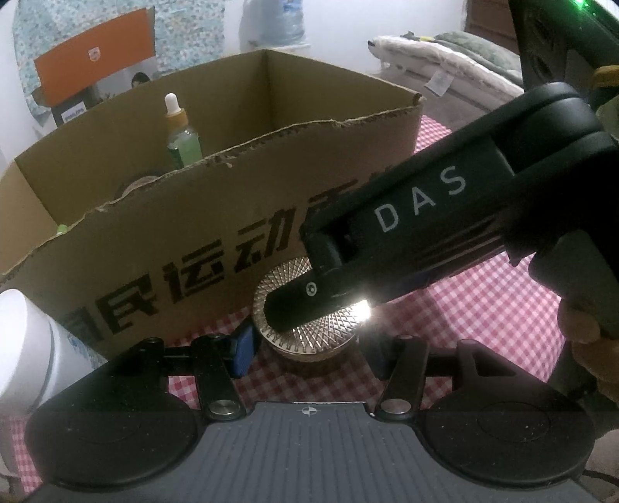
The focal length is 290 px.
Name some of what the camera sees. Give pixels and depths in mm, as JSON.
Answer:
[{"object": "cardboard box", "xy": [194, 232], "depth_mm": 123}, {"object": "ribbed gold lid", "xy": [310, 333], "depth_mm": 124}]

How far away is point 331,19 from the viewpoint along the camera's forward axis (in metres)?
1.513

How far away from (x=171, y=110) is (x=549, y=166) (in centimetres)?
27.1

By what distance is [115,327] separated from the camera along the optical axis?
12.9cm

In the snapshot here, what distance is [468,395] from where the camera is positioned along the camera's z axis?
61mm

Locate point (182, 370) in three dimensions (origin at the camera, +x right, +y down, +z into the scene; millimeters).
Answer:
(-46, 41, 92)

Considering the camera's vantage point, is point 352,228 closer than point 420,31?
Yes

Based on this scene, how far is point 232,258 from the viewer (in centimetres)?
14.9

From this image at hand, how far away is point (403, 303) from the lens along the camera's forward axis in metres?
0.186

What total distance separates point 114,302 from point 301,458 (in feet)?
0.394

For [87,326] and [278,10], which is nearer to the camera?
[87,326]

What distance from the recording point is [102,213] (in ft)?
0.290

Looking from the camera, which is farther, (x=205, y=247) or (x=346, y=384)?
(x=346, y=384)

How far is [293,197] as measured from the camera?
0.470 ft

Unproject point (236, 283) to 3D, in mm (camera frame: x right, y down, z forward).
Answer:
(-43, 16, 165)

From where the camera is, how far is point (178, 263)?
12.9 centimetres

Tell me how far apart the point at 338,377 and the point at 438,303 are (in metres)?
0.085

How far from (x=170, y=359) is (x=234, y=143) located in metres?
0.294
